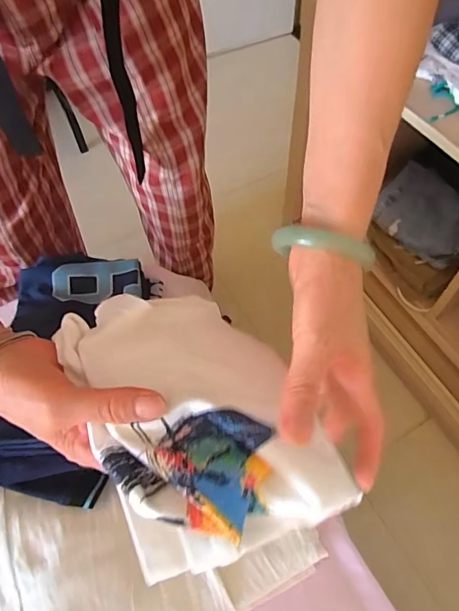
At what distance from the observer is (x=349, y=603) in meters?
0.401

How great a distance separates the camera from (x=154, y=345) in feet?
1.021

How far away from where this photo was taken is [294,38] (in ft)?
5.702

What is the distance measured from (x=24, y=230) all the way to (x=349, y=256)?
51.3cm

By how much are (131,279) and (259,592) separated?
1.142ft

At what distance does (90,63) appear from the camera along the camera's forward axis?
0.464 metres

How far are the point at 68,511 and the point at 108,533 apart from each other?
43 mm

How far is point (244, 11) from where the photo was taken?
1.488 m

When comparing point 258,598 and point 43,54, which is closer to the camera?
point 258,598

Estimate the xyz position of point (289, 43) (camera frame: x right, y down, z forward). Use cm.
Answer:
(24.2, -105.6, 174.5)

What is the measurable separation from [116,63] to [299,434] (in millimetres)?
414

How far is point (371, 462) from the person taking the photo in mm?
286

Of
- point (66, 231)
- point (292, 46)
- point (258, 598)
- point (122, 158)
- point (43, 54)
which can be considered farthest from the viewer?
point (292, 46)

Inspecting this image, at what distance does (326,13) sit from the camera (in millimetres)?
286

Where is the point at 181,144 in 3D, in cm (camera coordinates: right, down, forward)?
(-6.2, -20.6, 55.8)

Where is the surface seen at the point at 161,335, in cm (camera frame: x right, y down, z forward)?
(-4.9, 2.2, 31.8)

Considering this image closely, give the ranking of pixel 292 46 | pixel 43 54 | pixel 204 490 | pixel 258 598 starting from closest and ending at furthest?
pixel 204 490, pixel 258 598, pixel 43 54, pixel 292 46

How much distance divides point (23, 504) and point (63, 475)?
0.050 metres

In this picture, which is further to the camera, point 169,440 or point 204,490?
point 169,440

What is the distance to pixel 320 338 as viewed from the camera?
0.806 feet

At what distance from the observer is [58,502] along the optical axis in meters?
0.407

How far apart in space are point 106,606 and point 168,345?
246mm

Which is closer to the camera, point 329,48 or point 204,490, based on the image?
point 204,490
